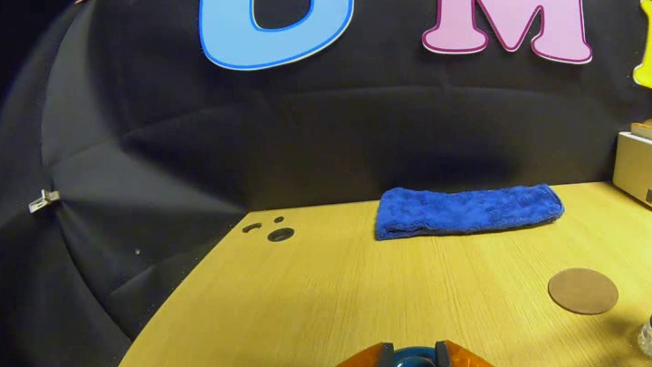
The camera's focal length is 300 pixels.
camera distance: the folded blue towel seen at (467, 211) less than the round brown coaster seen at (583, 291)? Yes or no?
No.
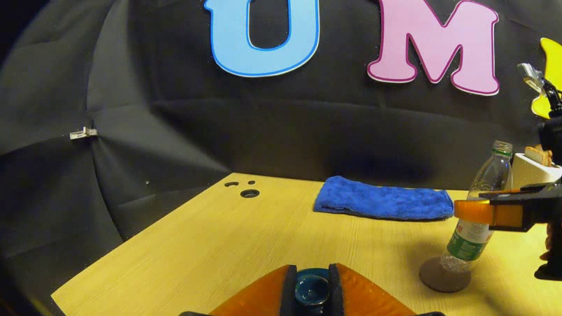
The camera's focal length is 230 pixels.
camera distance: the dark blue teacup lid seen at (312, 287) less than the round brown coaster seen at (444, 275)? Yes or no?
Yes.
